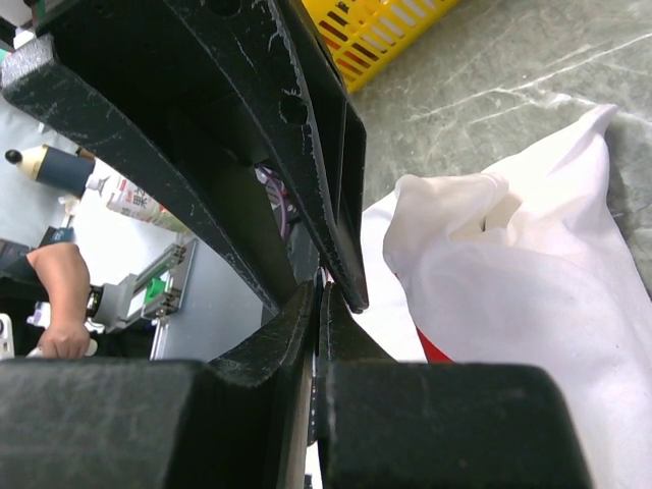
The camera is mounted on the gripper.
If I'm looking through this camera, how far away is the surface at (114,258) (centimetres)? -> 149 centimetres
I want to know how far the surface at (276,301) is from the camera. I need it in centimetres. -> 15 centimetres
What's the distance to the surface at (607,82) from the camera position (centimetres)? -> 29 centimetres
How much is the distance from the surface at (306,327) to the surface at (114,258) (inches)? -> 63 inches
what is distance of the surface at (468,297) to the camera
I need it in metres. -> 0.17 metres
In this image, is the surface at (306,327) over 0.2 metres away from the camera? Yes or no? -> No
